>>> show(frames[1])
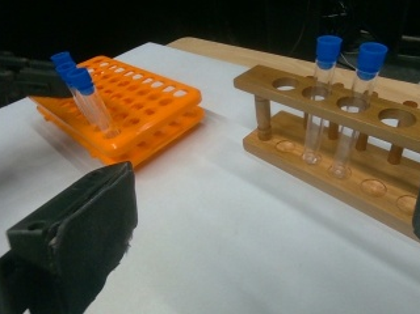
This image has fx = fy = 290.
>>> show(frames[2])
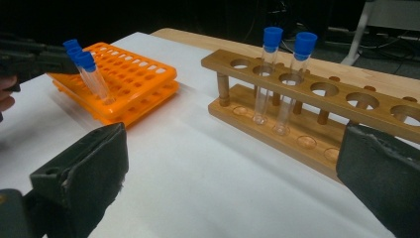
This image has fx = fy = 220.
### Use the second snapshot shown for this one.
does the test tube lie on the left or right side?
right

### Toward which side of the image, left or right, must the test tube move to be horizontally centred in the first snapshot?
left

